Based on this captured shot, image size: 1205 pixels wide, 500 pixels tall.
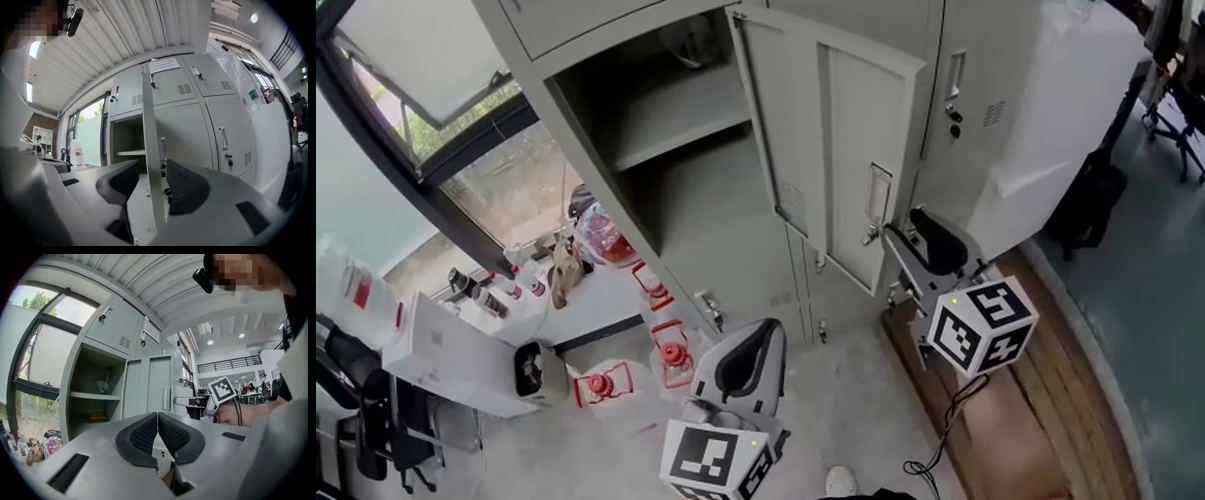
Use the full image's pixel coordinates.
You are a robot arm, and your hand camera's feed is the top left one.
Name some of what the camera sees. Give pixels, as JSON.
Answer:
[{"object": "open locker door", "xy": [150, 140]}]

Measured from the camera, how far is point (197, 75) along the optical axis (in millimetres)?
369

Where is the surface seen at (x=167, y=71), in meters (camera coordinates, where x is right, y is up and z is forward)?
(0.091, 0.355, 0.432)

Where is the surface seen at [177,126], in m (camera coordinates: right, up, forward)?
(0.112, -0.015, 0.330)

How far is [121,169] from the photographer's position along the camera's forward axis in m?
0.061

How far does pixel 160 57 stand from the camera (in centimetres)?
111.8

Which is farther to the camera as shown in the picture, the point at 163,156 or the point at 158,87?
the point at 158,87

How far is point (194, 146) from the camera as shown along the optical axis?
0.289 m

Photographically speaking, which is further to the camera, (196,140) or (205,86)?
(205,86)

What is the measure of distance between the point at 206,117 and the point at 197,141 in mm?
121

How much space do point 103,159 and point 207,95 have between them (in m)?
1.734

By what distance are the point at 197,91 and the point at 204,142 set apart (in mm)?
273

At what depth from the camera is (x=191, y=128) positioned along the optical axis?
0.311 m

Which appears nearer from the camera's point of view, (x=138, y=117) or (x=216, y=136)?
(x=216, y=136)

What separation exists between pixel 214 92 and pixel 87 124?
256.9 cm

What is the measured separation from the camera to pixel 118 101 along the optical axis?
470mm

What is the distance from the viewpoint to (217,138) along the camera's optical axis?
26.7 centimetres

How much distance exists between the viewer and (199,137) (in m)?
0.292
